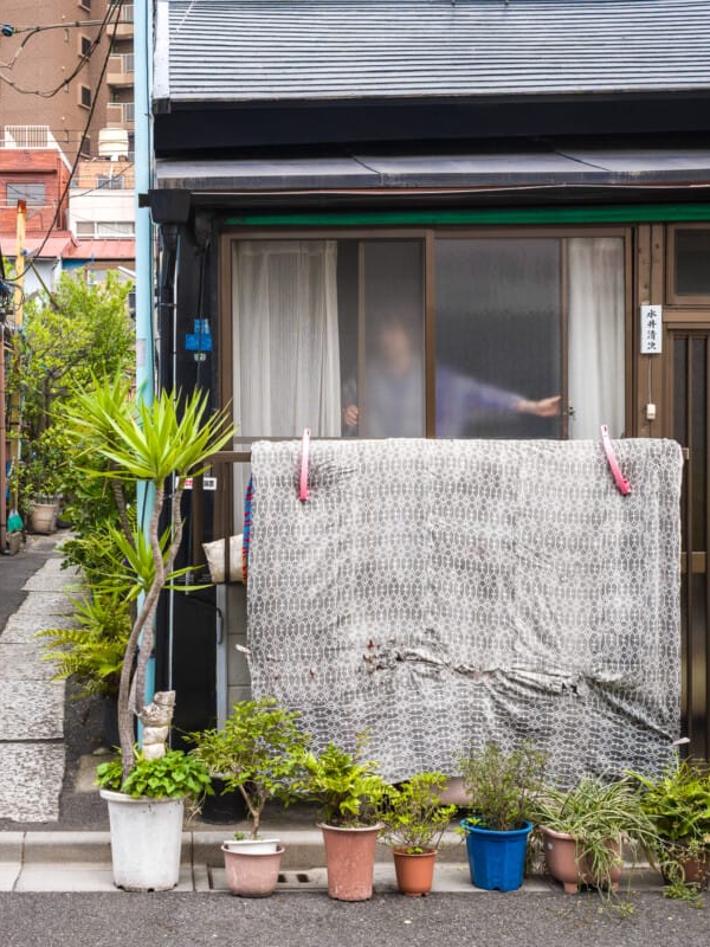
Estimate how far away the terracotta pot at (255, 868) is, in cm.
638.7
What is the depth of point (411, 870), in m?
6.41
